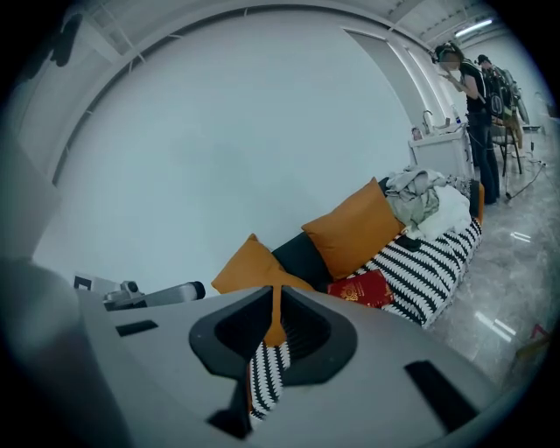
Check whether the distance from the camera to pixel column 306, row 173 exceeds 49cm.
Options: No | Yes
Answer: Yes
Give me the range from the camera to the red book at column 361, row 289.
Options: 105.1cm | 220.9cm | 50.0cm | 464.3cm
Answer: 50.0cm
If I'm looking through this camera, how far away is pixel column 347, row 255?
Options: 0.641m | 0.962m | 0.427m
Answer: 0.641m
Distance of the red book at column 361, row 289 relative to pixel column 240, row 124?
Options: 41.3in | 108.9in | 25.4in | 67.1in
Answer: 41.3in
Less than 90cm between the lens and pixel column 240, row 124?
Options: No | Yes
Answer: Yes
